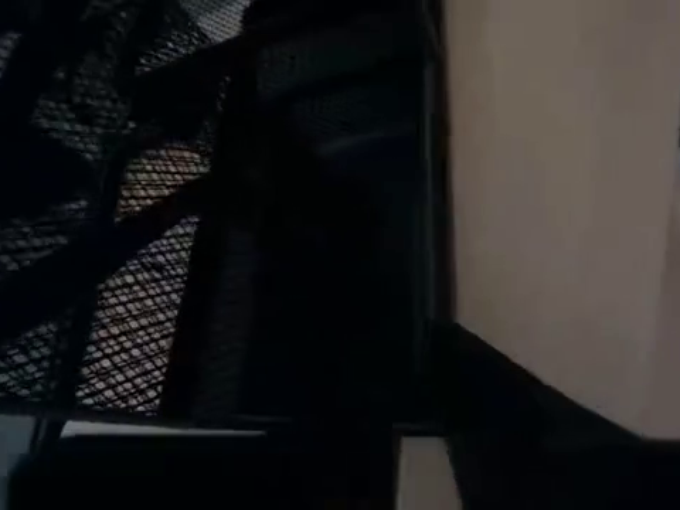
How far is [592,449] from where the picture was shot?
0.039 metres

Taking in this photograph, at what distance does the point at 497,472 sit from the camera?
0.060m

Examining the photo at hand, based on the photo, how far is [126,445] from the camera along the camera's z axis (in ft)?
0.116

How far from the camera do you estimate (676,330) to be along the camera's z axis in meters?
0.220

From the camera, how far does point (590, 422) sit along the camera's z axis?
5.7 centimetres

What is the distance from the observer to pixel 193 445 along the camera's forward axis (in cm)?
3.4

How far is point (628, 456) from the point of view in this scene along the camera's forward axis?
34mm

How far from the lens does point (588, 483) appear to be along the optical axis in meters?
0.039
